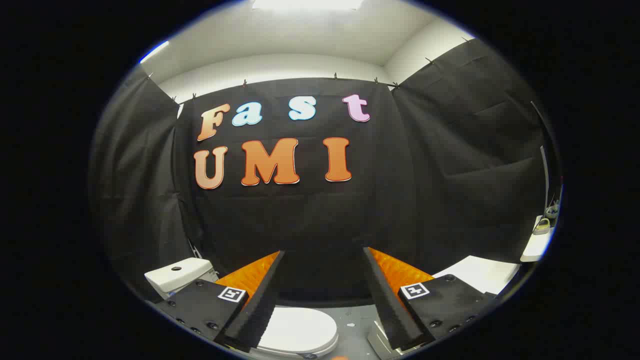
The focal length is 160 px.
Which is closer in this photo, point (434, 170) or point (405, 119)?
point (434, 170)

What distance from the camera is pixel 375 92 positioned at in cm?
122.0

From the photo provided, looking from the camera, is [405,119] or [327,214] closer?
[327,214]

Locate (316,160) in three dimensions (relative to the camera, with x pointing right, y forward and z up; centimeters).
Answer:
(-5.9, 106.7, 19.6)

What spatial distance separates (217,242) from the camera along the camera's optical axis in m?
0.98

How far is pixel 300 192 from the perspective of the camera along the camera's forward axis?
3.386 feet

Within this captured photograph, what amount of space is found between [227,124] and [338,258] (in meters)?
1.42

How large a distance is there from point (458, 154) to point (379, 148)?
58.8 cm

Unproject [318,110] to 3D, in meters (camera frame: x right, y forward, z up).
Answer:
(-0.050, 1.131, 0.666)

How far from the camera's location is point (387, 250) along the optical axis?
1.01 metres

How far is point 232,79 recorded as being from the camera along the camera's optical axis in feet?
3.84

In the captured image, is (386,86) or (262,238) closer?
(262,238)

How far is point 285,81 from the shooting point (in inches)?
45.81

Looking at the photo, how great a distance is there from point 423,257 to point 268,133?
5.096 feet

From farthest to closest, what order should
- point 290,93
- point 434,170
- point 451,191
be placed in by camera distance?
point 290,93 → point 434,170 → point 451,191

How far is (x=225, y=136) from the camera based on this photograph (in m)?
1.03

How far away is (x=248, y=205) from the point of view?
99.6cm

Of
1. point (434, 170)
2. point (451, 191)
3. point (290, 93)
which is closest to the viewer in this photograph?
point (451, 191)

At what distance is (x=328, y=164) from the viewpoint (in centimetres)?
107.4

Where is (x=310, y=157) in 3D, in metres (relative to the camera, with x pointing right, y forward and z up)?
(-0.096, 1.066, 0.219)

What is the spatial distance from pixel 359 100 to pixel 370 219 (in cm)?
109.2

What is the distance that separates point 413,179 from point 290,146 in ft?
2.98

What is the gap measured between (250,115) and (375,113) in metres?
1.00
